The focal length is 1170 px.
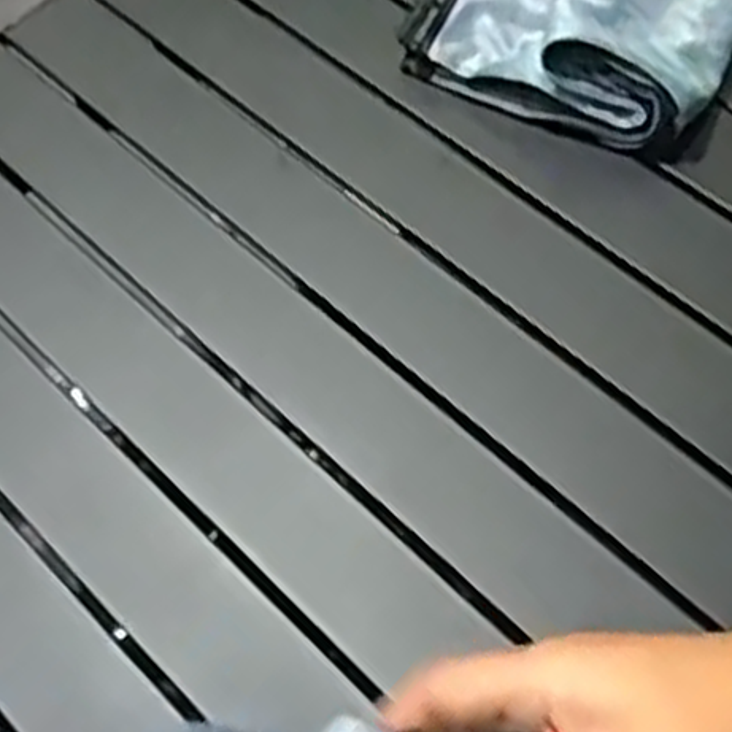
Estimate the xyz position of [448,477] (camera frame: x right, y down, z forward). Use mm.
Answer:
(39, 51, 540)

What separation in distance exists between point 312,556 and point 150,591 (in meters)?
0.073

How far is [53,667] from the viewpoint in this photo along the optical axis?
526mm

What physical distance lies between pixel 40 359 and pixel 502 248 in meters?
0.241

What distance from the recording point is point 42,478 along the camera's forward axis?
1.874ft

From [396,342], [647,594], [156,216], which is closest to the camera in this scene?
[647,594]

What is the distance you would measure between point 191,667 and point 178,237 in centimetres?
22.9

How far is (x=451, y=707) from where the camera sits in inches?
13.35

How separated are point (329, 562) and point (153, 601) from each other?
80mm

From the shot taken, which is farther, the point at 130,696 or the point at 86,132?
the point at 86,132

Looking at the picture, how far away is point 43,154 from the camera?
2.199ft

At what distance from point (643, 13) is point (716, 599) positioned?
0.320 meters

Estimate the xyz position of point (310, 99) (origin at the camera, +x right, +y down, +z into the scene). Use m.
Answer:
(-0.031, -0.152, 0.658)

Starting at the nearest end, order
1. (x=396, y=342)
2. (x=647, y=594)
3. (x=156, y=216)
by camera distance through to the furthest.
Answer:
(x=647, y=594)
(x=396, y=342)
(x=156, y=216)

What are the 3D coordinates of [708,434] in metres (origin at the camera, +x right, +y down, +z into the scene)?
(0.160, 0.032, 0.538)

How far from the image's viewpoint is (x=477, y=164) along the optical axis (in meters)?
0.624

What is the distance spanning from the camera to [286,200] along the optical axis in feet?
2.069

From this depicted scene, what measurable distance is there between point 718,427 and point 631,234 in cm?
11.4

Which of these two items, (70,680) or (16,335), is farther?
(16,335)

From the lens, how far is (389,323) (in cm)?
57.8

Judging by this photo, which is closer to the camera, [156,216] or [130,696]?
[130,696]

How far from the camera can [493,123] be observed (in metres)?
0.632

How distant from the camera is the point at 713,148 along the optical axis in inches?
23.75
